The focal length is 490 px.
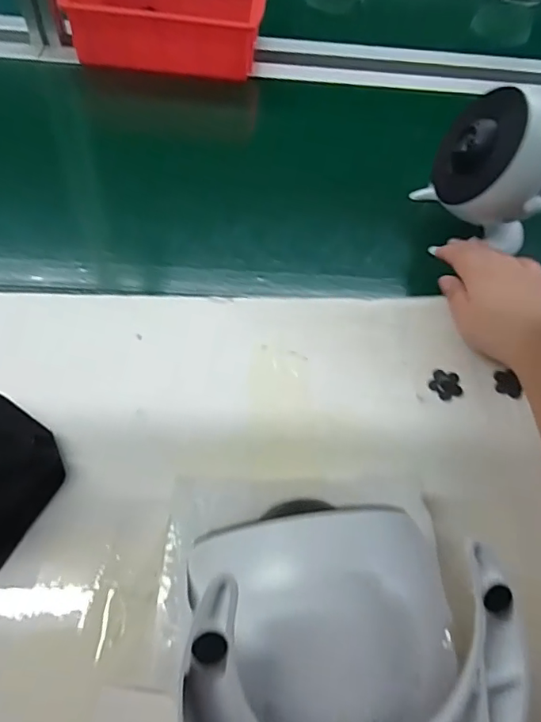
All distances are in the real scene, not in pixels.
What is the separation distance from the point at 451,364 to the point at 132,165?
0.635 metres

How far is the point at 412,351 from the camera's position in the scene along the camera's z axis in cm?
40.3

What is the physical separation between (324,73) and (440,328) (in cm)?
53.4

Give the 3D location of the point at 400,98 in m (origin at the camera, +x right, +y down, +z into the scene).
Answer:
(0.198, -0.400, 0.731)

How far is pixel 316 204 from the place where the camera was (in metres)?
0.849

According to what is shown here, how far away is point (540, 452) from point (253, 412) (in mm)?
197

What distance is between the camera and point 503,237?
479mm

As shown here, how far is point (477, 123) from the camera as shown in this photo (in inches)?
16.55

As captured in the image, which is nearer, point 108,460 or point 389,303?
point 108,460

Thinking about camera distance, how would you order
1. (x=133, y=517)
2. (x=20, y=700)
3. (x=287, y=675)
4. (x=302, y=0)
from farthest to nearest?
1. (x=302, y=0)
2. (x=133, y=517)
3. (x=20, y=700)
4. (x=287, y=675)

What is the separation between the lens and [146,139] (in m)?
0.771

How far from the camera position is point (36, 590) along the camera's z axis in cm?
28.6

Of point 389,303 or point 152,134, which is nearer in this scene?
point 389,303

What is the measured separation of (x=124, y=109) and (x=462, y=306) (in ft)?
2.005

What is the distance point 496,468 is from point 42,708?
0.969ft

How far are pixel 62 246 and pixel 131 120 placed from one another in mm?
241

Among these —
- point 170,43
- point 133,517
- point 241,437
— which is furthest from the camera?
point 170,43

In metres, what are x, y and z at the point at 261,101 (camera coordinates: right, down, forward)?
(-0.013, -0.399, 0.738)

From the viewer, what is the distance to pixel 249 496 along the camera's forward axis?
0.937 ft

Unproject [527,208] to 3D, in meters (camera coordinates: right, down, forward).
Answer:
(0.217, -0.130, 0.411)

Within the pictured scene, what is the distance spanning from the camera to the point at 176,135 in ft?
2.528

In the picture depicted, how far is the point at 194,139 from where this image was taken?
772 millimetres
